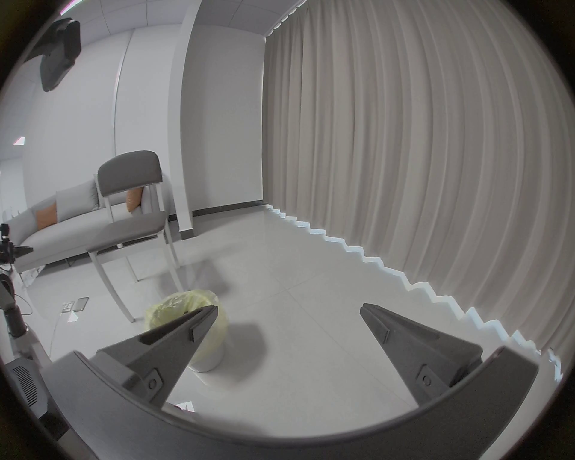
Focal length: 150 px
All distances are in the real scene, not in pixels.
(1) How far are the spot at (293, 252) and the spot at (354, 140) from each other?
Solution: about 0.995 metres
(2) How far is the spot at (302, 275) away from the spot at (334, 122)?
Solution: about 1.203 metres
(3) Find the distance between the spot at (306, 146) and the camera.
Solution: about 1.441 metres
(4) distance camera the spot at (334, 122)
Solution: about 1.081 metres
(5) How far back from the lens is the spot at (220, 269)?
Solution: about 0.992 metres
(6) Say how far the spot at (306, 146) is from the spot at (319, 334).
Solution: about 1.546 metres
